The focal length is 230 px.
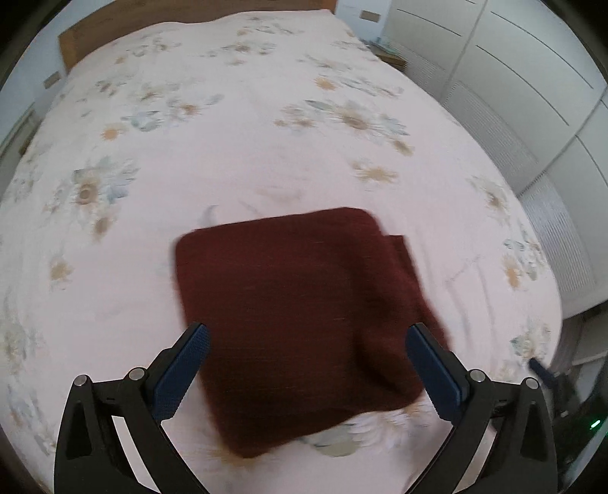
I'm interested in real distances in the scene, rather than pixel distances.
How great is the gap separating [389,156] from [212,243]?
13.51 inches

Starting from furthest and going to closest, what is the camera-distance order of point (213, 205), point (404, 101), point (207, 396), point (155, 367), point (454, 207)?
point (404, 101) > point (454, 207) > point (213, 205) > point (207, 396) > point (155, 367)

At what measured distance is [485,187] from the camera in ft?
1.387

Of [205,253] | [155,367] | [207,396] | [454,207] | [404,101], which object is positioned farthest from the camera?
[404,101]

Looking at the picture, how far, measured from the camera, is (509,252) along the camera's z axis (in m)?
0.357

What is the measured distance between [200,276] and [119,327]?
14.3 cm

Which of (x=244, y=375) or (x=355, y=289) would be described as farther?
(x=355, y=289)

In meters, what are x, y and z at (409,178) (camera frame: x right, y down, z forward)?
(0.183, -0.140, 0.376)

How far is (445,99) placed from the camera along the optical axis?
104.5cm

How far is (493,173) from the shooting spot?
468 mm

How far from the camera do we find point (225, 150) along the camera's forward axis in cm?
34.5

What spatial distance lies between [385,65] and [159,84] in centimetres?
84.1

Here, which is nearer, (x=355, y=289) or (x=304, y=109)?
(x=355, y=289)

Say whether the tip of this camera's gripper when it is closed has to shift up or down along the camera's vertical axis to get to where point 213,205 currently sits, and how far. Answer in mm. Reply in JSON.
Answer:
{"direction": "up", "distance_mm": 105}

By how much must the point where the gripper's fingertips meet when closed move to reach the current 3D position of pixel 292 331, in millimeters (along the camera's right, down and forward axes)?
(-12, 31, 71)

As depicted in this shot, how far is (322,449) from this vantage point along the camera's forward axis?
0.659 ft

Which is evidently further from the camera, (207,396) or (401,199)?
(401,199)

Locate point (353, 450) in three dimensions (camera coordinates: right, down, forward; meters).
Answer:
(0.055, 0.227, 0.203)

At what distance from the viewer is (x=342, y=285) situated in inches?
8.70

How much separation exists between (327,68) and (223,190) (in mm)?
579

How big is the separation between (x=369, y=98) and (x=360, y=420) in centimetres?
67.2

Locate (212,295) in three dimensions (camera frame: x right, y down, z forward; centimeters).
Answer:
(-8.9, 3.7, 21.0)

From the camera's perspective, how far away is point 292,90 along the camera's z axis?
458 millimetres

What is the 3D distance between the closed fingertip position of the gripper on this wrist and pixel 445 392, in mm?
84

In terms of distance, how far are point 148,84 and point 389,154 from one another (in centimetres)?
71.8

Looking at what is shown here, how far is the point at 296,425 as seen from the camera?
0.171m

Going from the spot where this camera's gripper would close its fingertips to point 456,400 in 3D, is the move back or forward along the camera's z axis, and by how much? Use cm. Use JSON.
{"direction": "back", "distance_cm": 7.3}
